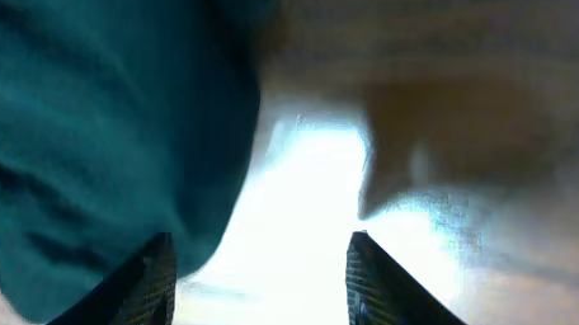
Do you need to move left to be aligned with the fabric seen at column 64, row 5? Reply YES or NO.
YES

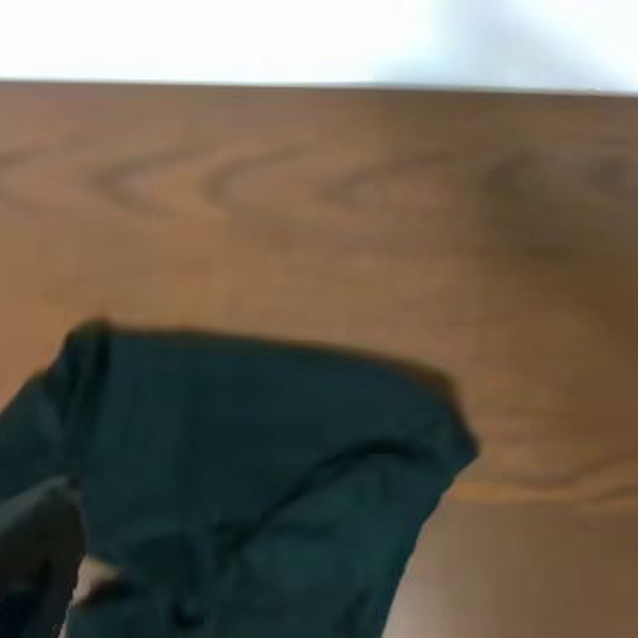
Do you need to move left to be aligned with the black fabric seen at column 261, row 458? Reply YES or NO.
YES

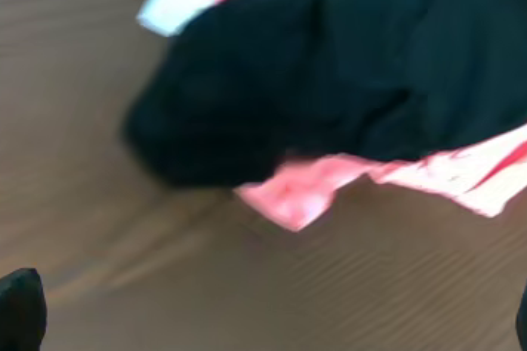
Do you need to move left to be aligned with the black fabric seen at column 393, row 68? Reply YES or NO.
NO

